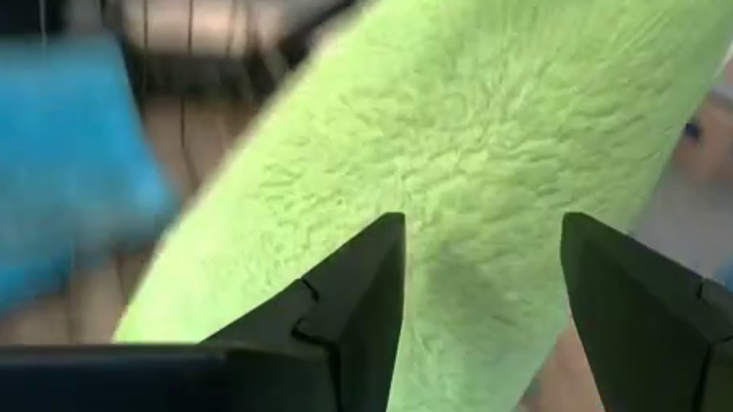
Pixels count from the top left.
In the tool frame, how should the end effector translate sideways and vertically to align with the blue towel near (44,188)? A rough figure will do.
23 cm to the left, then 6 cm down
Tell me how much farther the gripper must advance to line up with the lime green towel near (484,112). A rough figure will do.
2 cm
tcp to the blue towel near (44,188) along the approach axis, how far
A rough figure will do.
16 cm
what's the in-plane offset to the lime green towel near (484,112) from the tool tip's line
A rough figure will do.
0 cm to the left, then 2 cm up
